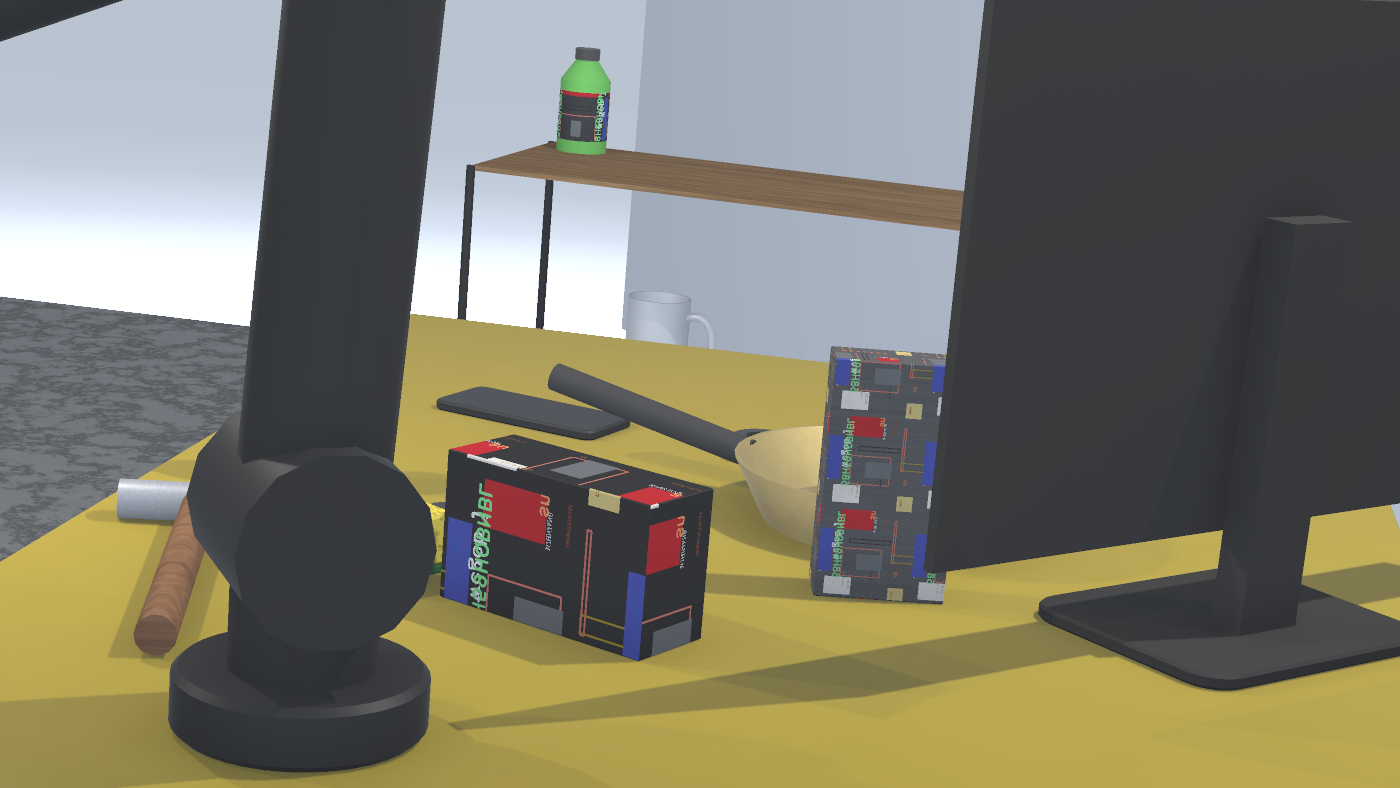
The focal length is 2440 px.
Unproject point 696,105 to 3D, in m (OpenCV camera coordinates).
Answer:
(-0.009, -0.774, 6.535)

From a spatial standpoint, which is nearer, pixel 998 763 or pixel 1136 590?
pixel 998 763

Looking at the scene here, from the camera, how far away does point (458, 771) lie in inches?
50.13

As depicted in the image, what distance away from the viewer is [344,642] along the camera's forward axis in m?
1.254

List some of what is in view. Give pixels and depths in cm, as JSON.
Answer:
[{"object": "hammer", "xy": [172, 563], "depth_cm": 149.2}]

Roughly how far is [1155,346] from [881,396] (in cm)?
18.6

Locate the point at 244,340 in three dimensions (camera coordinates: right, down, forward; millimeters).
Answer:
(-1199, -141, 6413)

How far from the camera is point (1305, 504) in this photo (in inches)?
62.42

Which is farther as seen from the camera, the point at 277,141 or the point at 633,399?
the point at 633,399

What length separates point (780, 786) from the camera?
1289 mm

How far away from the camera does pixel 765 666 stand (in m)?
1.474

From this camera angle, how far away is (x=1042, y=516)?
1.479 meters

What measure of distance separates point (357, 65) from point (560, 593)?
41.4 cm

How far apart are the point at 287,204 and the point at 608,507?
32.5 cm

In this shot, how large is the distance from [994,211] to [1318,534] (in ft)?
1.998

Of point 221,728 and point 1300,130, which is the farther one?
point 1300,130

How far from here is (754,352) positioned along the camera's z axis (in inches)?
248.77

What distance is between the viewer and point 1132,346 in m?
1.492
